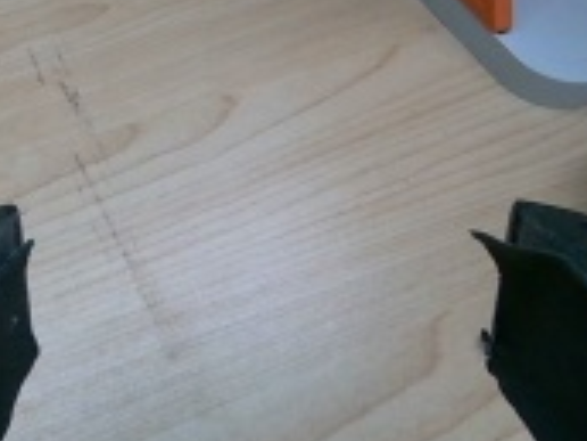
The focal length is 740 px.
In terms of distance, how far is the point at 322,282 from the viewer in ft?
0.683

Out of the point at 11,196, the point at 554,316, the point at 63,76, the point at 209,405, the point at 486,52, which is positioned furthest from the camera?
the point at 486,52

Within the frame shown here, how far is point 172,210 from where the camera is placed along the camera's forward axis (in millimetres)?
215

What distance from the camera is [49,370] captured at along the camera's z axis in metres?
0.181

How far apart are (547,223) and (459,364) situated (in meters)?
0.106

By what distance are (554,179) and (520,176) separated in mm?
11

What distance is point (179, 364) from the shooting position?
7.38 inches

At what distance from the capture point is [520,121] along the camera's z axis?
25.6 cm

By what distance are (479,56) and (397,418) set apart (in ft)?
0.457

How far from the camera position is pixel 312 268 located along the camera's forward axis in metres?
0.211

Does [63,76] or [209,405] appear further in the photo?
[63,76]

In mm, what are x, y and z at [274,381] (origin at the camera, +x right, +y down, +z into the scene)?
(-5, 41, 188)

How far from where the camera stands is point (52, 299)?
0.633ft

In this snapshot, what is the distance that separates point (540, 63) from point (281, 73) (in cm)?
8.5

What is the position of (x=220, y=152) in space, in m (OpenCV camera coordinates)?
(-0.023, -0.021, 0.231)

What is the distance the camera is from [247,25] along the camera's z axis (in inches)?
10.48

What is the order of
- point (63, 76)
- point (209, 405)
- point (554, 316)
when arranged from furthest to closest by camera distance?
point (63, 76) → point (209, 405) → point (554, 316)

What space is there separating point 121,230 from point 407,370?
8.8 centimetres

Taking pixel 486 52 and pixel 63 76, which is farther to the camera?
pixel 486 52

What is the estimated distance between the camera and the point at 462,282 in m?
0.215

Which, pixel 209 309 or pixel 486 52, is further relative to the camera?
pixel 486 52

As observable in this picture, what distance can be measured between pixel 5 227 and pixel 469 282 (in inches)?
5.85

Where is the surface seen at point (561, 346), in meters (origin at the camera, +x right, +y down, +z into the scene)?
(0.032, 0.016, 0.094)
